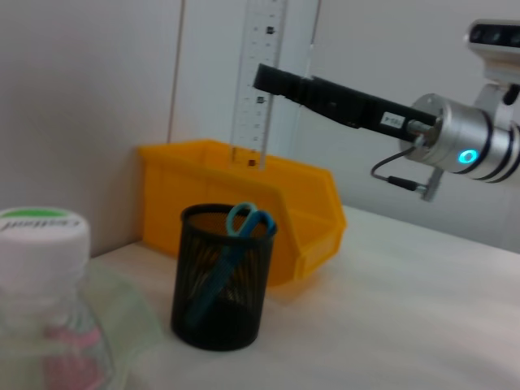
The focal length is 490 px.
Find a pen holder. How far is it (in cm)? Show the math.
Position in the image: (223, 268)
Edges: (216, 350), (230, 205)
Span in the image = √((230 − 216)² + (350 − 205)²) = 146 px
Physical span ≈ 12.7 cm
Depth = focal length × physical span / span in the image = 490 × 12.7 / 146 = 42.6 cm
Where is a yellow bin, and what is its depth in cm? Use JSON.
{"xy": [187, 174], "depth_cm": 53.2}
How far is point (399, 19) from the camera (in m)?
0.851
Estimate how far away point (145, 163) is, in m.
0.558
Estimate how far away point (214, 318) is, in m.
0.402
